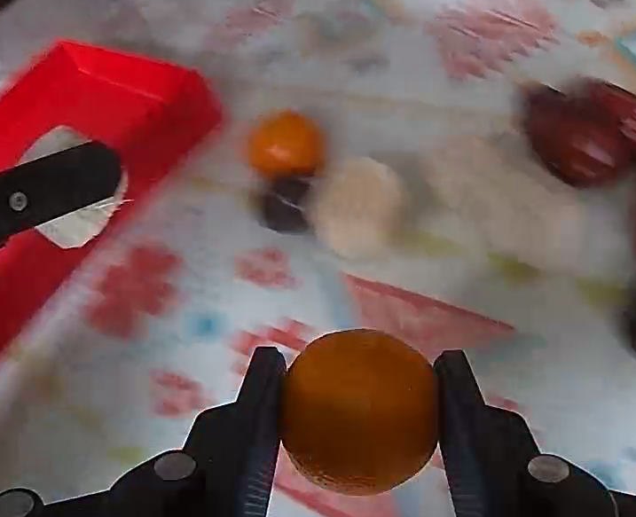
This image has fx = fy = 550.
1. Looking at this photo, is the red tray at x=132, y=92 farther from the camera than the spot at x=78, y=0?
no
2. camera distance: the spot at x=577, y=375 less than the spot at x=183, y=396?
yes
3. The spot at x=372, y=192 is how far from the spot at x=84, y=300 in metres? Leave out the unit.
0.149
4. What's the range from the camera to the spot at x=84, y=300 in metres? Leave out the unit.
0.244
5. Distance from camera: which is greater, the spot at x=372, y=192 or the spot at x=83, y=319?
spot at x=83, y=319
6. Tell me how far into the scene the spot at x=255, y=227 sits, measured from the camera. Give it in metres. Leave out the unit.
0.233
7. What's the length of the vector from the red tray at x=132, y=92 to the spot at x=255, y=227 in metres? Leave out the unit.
0.178
